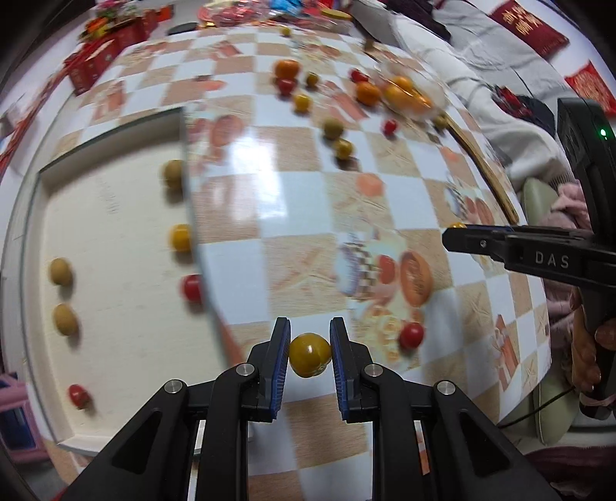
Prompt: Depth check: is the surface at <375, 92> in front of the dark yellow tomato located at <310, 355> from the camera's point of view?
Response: No.

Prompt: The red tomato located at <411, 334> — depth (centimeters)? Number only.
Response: 17.9

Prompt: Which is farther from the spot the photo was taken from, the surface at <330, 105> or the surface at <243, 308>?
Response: surface at <330, 105>

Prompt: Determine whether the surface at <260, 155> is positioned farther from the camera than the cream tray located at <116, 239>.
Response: Yes.

